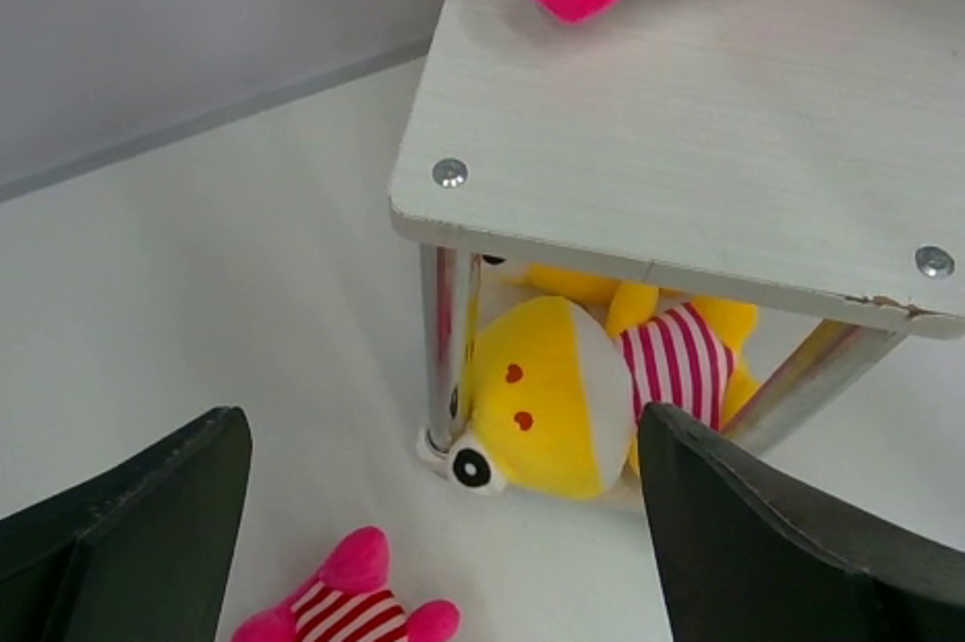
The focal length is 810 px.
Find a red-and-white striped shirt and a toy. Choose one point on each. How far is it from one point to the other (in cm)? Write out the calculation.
Red-and-white striped shirt: pixel (680, 363), depth: about 47.1 cm
Toy: pixel (560, 388), depth: about 45.4 cm
Offset in the image plane: about 7.4 cm
Depth offset = 47.1 - 45.4 = 1.7 cm
Straight-line distance = sqrt(offset in the image plane^2 + depth offset^2) = sqrt(7.4^2 + 1.7^2) = 7.6 cm
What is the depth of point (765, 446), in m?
0.41
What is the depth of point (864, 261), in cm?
25.7
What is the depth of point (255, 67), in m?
0.72
